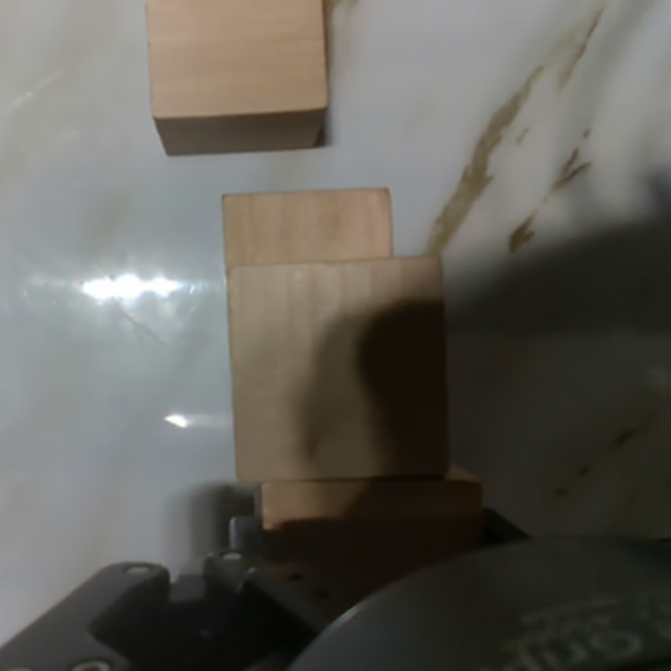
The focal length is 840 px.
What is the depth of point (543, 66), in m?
0.286
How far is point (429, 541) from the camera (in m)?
0.183
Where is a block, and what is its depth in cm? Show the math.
Position in the image: (237, 49)
Endpoints: (150, 77), (325, 77)
Apparent size = 325 − 150 = 175 px
Actual size ≈ 5.0 cm
Distance from the camera = focal length × actual size ÷ apparent size = 840 × 5.0 ÷ 175 = 24.0 cm
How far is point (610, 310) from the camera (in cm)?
28.5
